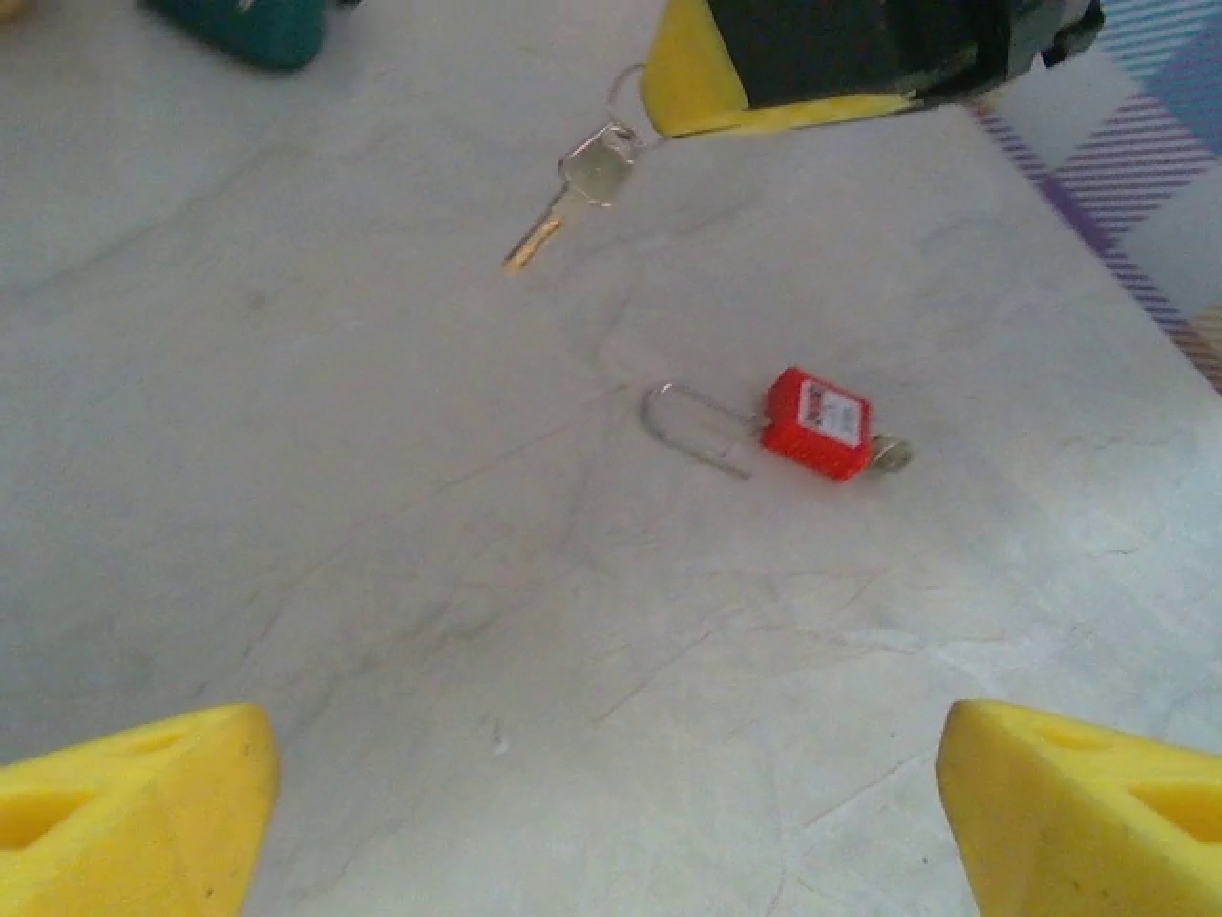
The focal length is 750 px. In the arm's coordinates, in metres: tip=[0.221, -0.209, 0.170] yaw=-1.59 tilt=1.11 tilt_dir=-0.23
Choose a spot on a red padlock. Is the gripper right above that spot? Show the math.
Red padlock: at (816, 425)
Where the gripper would land: (400, 879)
Error right in the image ≈ 0.153 m
Error up in the image ≈ 0.180 m
Image right, in the arm's axes = (cos(yaw), sin(yaw)) = (cos(-1.59), sin(-1.59)) = (-0.019, -1.000)
Image up, in the arm's axes = (-sin(yaw), cos(yaw)) = (1.000, -0.019)
Move = error right · image right + error up · image up = 0.153 · (-0.019, -1.000) + 0.180 · (1.000, -0.019) = (0.177, -0.156) m
Target = tip + move = (0.221, -0.209) + (0.177, -0.156) = (0.398, -0.365) m
Distance to move = √(0.177² + (-0.156)²) = 0.236 m
Lined up (within 0.02 m)? 0.236 ≥ 0.02, so no
